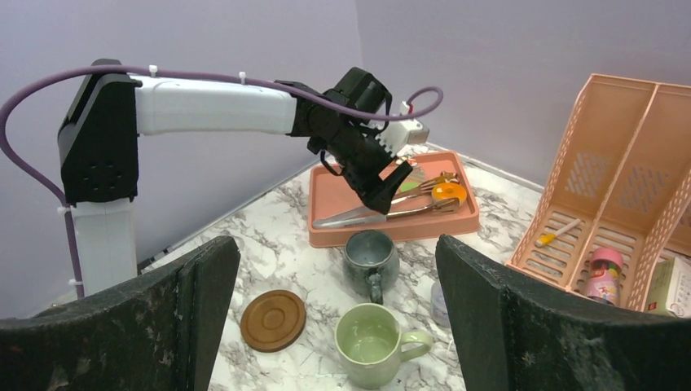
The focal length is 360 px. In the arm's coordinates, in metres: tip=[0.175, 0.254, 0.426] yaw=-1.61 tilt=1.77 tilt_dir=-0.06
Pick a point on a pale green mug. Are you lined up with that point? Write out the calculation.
Pale green mug: at (370, 338)
Spot straight below the gripper: below the image
Error right in the image ≈ -0.008 m
Error up in the image ≈ 0.175 m
Image right, in the arm's axes = (cos(yaw), sin(yaw)) = (cos(-1.61), sin(-1.61)) = (-0.039, -0.999)
Image up, in the arm's axes = (-sin(yaw), cos(yaw)) = (0.999, -0.039)
Move = error right · image right + error up · image up = -0.008 · (-0.039, -0.999) + 0.175 · (0.999, -0.039) = (0.175, 0.001) m
Target = tip + move = (0.175, 0.254) + (0.175, 0.001) = (0.350, 0.255) m
Distance to move = √(0.175² + 0.001²) = 0.175 m
Lined up (within 0.02 m)? 0.175 ≥ 0.02, so no
